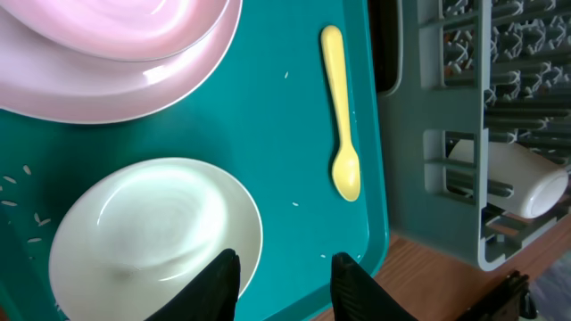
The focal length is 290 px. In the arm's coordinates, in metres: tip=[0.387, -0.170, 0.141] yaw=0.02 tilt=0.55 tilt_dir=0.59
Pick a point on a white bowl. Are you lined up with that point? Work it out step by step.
White bowl: pixel (153, 233)
Going straight down, the gripper lands at: (201, 179)
Gap right in the picture ≈ -0.034 m
Gap up in the picture ≈ -0.039 m
Picture right, in the arm's axes = (cos(yaw), sin(yaw)) = (cos(0.02), sin(0.02)) = (1.000, 0.020)
Picture up, in the arm's axes = (-sin(yaw), cos(yaw)) = (-0.020, 1.000)
Move = gap right · picture right + gap up · picture up = -0.034 · (1.000, 0.020) + (-0.039) · (-0.020, 1.000) = (-0.033, -0.040) m
New position = tip + move = (0.387, -0.170) + (-0.033, -0.040) = (0.354, -0.210) m
Length of the move = √((-0.033)² + (-0.040)²) = 0.052 m
Lined up (within 0.02 m)? 0.052 ≥ 0.02, so no
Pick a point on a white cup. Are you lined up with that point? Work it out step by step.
White cup: pixel (526, 182)
Going straight down, the gripper lands at: (201, 179)
Gap right in the picture ≈ 0.276 m
Gap up in the picture ≈ -0.012 m
Picture right, in the arm's axes = (cos(yaw), sin(yaw)) = (cos(0.02), sin(0.02)) = (1.000, 0.020)
Picture up, in the arm's axes = (-sin(yaw), cos(yaw)) = (-0.020, 1.000)
Move = gap right · picture right + gap up · picture up = 0.276 · (1.000, 0.020) + (-0.012) · (-0.020, 1.000) = (0.276, -0.006) m
New position = tip + move = (0.387, -0.170) + (0.276, -0.006) = (0.663, -0.176) m
Length of the move = √(0.276² + (-0.006)²) = 0.276 m
Lined up (within 0.02 m)? 0.276 ≥ 0.02, so no
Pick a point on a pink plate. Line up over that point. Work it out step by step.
Pink plate: pixel (106, 80)
Going straight down, the gripper lands at: (201, 179)
Gap right in the picture ≈ -0.055 m
Gap up in the picture ≈ 0.068 m
Picture right, in the arm's axes = (cos(yaw), sin(yaw)) = (cos(0.02), sin(0.02)) = (1.000, 0.020)
Picture up, in the arm's axes = (-sin(yaw), cos(yaw)) = (-0.020, 1.000)
Move = gap right · picture right + gap up · picture up = -0.055 · (1.000, 0.020) + 0.068 · (-0.020, 1.000) = (-0.056, 0.067) m
New position = tip + move = (0.387, -0.170) + (-0.056, 0.067) = (0.331, -0.103) m
Length of the move = √((-0.056)² + 0.067²) = 0.087 m
Already lined up (within 0.02 m)? 0.087 ≥ 0.02, so no
